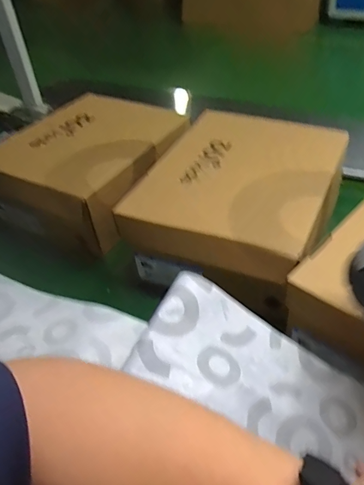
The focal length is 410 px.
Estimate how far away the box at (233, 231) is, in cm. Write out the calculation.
Endpoints: (342, 130), (263, 318)
True size ≈ 29.8 cm
Size in pixels = √((342 - 263)² + (318 - 130)²) = 204 px
Distance = focal length · true size / size in pixels = 410 · 29.8 / 204 = 59.9 cm
